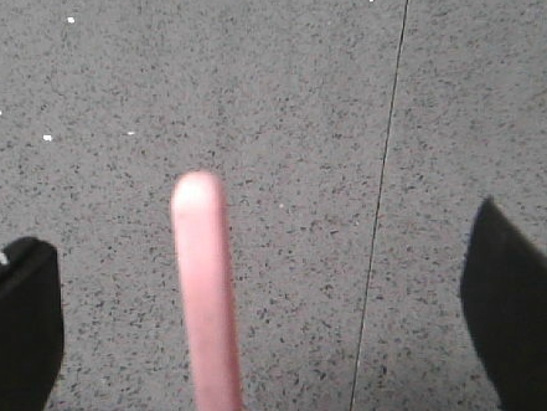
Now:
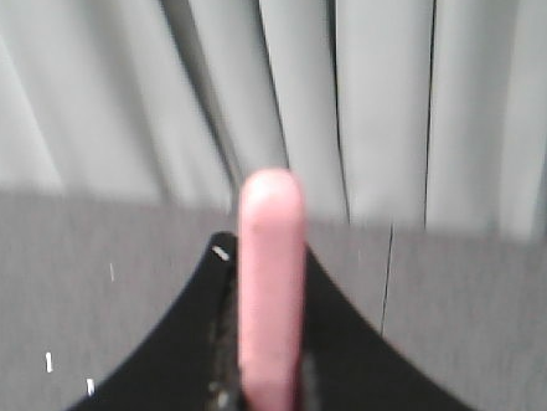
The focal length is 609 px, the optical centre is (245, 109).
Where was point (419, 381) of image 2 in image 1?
on the gripper
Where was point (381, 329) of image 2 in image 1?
[396, 69]
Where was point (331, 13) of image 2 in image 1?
out of view
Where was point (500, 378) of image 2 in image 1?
[542, 114]
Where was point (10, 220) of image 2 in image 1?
out of view
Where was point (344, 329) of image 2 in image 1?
on the gripper
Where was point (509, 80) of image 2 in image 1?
out of view
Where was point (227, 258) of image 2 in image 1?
on the gripper
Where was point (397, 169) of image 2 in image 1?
out of view
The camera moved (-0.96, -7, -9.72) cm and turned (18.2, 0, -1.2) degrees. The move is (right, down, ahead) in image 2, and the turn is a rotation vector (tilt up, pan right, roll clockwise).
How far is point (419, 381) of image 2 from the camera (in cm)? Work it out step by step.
Same point in image 1: it moves with the camera, so can't triangulate
Estimated depth ≈ 6.8 cm
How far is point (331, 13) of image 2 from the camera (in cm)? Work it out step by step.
Same point in image 1: out of view, so can't triangulate
Estimated depth ≈ 50.6 cm
